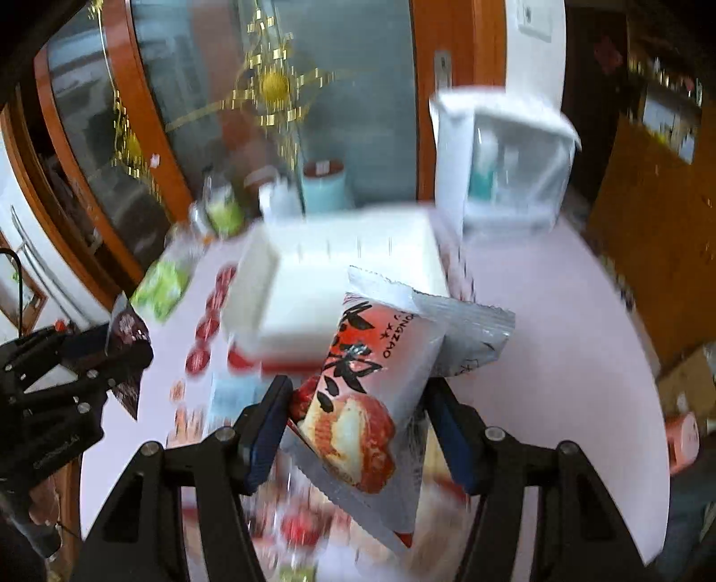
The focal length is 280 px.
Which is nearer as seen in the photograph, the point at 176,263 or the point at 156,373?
the point at 156,373

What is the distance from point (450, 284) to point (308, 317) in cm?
24.9

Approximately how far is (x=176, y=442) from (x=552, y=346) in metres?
0.619

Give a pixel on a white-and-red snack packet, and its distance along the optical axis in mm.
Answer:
(372,394), 89 mm

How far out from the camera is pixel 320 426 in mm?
88

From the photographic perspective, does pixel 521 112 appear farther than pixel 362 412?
Yes

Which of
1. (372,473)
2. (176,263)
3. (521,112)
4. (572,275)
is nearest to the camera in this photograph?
(372,473)

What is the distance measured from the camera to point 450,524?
0.732ft

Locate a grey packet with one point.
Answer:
(470,336)

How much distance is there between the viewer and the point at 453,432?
0.077 m

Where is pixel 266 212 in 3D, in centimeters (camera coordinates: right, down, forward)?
(-20.7, -21.4, 56.3)

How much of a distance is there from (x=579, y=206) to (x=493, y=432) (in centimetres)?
289.6

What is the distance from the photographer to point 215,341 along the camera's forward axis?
17.01 inches

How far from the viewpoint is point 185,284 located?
533 mm

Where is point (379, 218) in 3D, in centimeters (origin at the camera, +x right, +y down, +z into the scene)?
(3.6, -15.7, 46.0)

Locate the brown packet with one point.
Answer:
(130,331)

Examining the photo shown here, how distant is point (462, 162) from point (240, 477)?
0.466 m

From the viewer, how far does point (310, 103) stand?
45.0 cm

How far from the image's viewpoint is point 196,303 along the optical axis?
495 millimetres

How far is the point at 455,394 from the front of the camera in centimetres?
34.0
